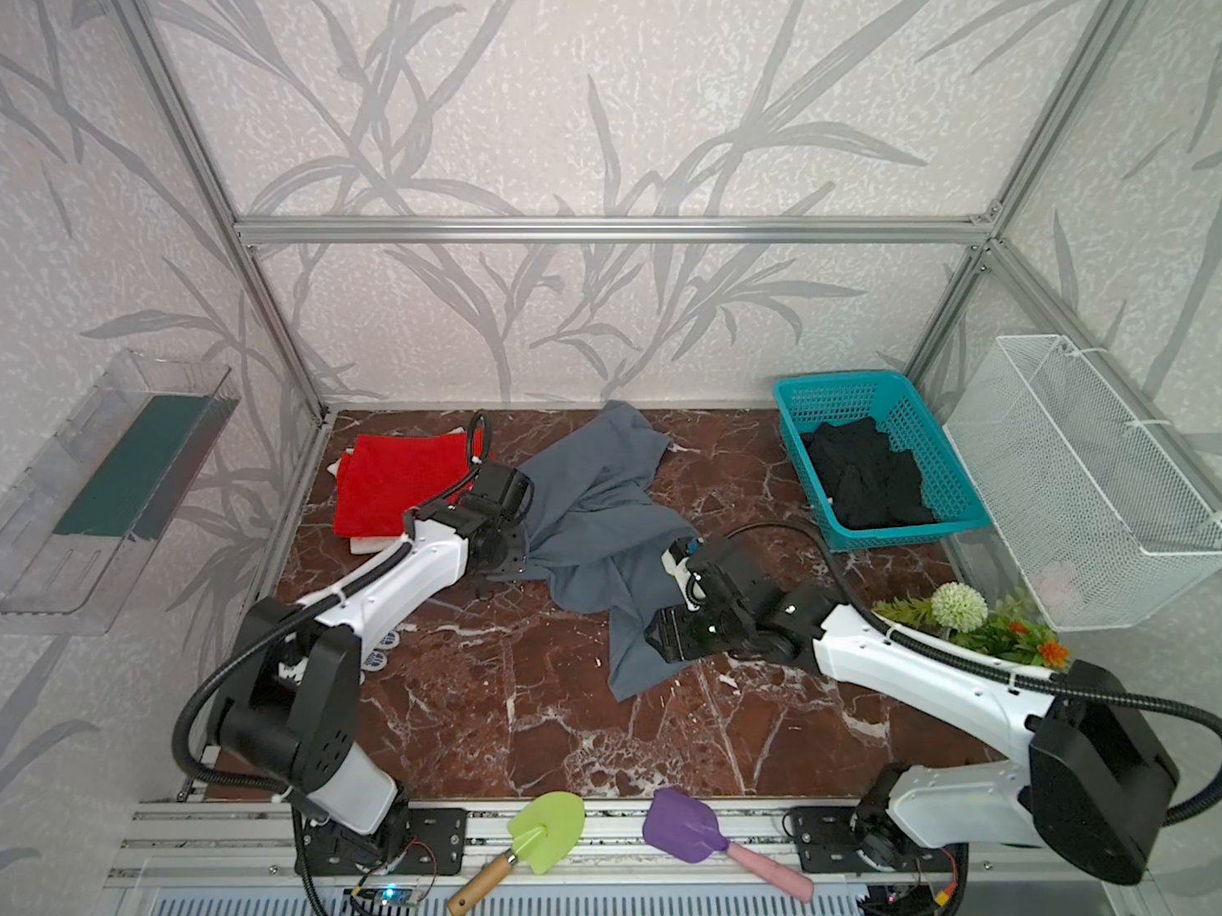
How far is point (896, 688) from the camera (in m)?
0.532
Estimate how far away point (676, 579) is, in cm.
77.7
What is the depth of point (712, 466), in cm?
115.6
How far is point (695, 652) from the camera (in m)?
0.738
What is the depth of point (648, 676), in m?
0.885
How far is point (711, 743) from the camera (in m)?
0.831
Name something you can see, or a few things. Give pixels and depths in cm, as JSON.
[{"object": "purple scoop pink handle", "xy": [681, 825], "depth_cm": 75.0}, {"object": "teal plastic basket", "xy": [876, 466], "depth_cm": 110.8}, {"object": "black t-shirt in basket", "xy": [844, 464], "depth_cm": 107.4}, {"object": "green garden trowel wooden handle", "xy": [544, 830], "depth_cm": 74.9}]
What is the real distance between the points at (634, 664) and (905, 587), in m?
0.465
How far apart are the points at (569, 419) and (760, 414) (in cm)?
39.2
